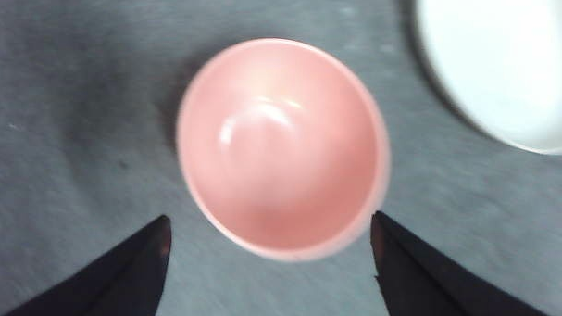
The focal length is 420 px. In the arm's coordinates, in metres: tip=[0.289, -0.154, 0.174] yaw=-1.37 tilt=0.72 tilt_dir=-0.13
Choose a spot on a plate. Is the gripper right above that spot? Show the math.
Plate: pixel (493, 31)
Spot straight below the gripper: (208, 246)
Gap right in the picture ≈ 0.244 m
Gap up in the picture ≈ 0.185 m
Picture right, in the arm's axes = (cos(yaw), sin(yaw)) = (cos(-1.37), sin(-1.37)) = (0.199, -0.980)
Picture up, in the arm's axes = (-sin(yaw), cos(yaw)) = (0.980, 0.199)
Move = gap right × picture right + gap up × picture up = 0.244 × (0.199, -0.980) + 0.185 × (0.980, 0.199) = (0.230, -0.202) m
New position = tip + move = (0.289, -0.154) + (0.230, -0.202) = (0.519, -0.356) m
Length of the move = √(0.230² + (-0.202)²) = 0.306 m
Lined up (within 0.02 m)? 0.306 ≥ 0.02, so no
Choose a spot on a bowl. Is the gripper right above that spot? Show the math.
Bowl: pixel (282, 146)
Spot straight below the gripper: (208, 246)
Gap right in the picture ≈ 0.047 m
Gap up in the picture ≈ 0.065 m
Picture right, in the arm's axes = (cos(yaw), sin(yaw)) = (cos(-1.37), sin(-1.37)) = (0.199, -0.980)
Picture up, in the arm's axes = (-sin(yaw), cos(yaw)) = (0.980, 0.199)
Move = gap right × picture right + gap up × picture up = 0.047 × (0.199, -0.980) + 0.065 × (0.980, 0.199) = (0.073, -0.033) m
New position = tip + move = (0.289, -0.154) + (0.073, -0.033) = (0.362, -0.187) m
Length of the move = √(0.073² + (-0.033)²) = 0.080 m
Lined up (within 0.02 m)? 0.080 ≥ 0.02, so no
